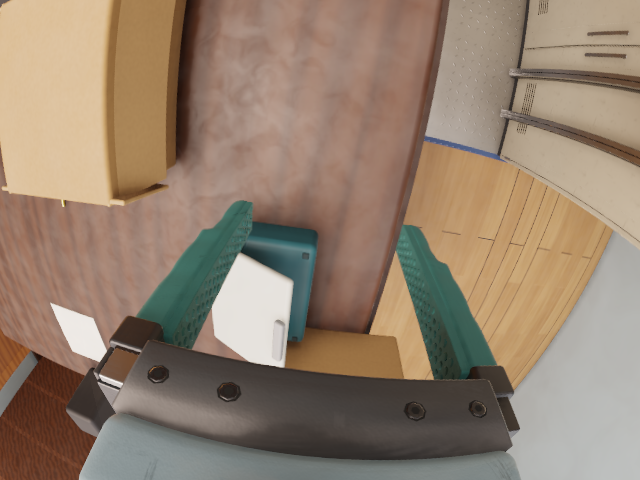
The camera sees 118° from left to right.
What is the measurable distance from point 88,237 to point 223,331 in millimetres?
287

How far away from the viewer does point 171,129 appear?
1.053ft

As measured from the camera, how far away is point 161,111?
269 millimetres

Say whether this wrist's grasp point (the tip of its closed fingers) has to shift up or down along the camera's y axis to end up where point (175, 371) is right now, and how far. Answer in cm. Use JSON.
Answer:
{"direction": "down", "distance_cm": 3.4}

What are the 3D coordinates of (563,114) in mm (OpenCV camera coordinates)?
(596, -307, 554)

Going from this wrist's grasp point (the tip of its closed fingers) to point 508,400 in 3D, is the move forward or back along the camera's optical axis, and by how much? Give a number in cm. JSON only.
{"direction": "back", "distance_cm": 10.1}

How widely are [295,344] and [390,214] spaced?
227 millimetres

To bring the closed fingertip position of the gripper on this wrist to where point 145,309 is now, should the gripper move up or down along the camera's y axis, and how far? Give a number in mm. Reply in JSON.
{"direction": "down", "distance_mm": 28}

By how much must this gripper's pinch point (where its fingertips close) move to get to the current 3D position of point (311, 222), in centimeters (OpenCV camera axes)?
(-1.4, -1.5, 22.2)

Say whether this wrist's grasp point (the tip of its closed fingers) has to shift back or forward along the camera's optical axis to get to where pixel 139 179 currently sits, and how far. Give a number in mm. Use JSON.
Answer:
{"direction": "forward", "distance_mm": 99}

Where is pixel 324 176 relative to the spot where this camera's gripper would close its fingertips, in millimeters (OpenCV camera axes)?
(2, -67, 193)

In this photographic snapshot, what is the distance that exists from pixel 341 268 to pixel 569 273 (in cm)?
158.7

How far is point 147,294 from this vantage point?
0.463 metres

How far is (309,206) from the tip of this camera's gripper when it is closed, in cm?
21.5

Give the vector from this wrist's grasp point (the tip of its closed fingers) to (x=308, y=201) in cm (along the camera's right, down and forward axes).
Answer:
(-1.8, -4.0, 20.9)

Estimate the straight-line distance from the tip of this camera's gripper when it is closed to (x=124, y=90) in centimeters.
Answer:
21.5

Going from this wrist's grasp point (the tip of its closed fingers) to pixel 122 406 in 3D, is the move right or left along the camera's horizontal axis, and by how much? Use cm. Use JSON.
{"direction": "left", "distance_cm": 4.0}

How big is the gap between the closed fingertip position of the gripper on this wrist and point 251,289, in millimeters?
178

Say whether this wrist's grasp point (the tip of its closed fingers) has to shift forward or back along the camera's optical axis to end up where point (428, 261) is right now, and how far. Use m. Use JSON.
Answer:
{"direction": "back", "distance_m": 0.038}

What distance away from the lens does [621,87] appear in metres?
0.344
